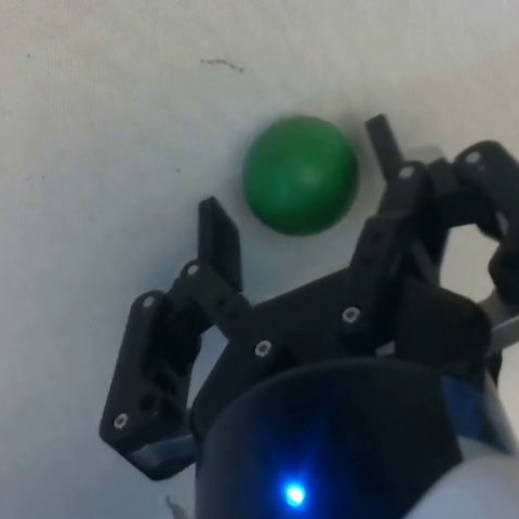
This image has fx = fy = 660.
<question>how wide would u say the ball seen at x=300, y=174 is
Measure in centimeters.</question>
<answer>around 4.3cm</answer>
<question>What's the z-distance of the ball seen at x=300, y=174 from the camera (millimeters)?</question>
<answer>around 235mm</answer>
